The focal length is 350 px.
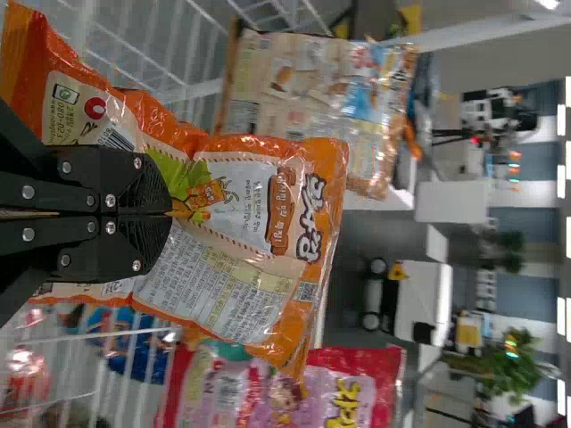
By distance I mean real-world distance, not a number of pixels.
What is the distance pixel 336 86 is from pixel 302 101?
0.037m

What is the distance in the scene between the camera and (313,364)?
330 millimetres

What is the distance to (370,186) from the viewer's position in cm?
36.6

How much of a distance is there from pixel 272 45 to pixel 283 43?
11 millimetres

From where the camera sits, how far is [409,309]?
309.7 cm

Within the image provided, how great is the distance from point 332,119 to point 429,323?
9.955 ft

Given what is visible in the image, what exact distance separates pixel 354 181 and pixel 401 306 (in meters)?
3.064

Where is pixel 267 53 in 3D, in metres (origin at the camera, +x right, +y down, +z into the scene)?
(-0.023, -0.165, 0.363)

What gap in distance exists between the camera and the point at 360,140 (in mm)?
356

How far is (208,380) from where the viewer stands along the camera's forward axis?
317 millimetres

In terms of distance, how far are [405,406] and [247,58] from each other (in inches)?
205.66

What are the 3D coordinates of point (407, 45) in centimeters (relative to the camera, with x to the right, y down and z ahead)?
(12.0, -17.0, 35.6)

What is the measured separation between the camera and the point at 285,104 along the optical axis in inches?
14.20

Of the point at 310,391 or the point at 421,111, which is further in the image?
the point at 421,111

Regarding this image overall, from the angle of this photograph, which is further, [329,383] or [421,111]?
[421,111]

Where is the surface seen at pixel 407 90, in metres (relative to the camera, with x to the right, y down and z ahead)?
(0.123, -0.127, 0.365)

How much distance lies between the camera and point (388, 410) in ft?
1.089

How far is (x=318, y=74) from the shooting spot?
0.357m

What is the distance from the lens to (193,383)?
0.319 metres

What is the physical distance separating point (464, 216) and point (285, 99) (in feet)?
15.290
